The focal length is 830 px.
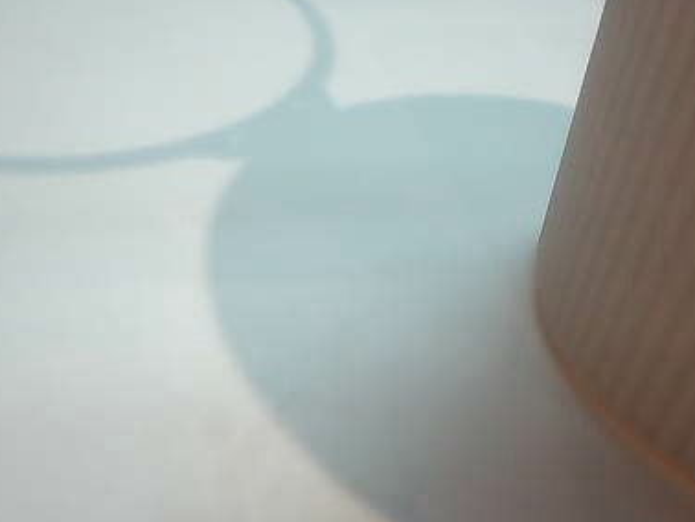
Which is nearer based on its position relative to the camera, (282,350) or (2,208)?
(282,350)

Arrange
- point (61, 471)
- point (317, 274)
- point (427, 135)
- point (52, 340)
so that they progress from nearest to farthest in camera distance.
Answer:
point (61, 471) < point (52, 340) < point (317, 274) < point (427, 135)

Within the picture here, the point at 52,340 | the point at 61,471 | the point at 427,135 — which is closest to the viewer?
the point at 61,471

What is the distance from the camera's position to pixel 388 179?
37.4 centimetres

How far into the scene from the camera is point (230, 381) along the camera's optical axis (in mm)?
269

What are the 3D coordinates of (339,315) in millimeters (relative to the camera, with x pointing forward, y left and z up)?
(301, 3, -20)

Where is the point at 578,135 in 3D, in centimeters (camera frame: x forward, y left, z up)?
(28.4, -7.7, 4.2)

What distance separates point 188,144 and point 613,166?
0.638ft

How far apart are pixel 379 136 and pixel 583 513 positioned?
0.210 meters

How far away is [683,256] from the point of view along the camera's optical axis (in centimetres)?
23.6

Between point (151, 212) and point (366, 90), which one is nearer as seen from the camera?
point (151, 212)

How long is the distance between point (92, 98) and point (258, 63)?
0.094 meters

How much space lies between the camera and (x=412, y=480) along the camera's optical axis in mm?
249

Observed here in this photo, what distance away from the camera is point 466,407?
0.900 feet

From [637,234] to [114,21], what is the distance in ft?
1.087

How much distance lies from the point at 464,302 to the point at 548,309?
0.099 feet

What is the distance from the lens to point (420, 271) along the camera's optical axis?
1.069 ft

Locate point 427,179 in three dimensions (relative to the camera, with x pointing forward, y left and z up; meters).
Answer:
(0.378, -0.036, 0.037)

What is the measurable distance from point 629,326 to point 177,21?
1.060ft

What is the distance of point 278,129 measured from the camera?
39.7 centimetres

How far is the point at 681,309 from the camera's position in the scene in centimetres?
24.3

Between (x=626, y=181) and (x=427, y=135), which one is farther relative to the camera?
(x=427, y=135)

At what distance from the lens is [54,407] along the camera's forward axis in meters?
0.251
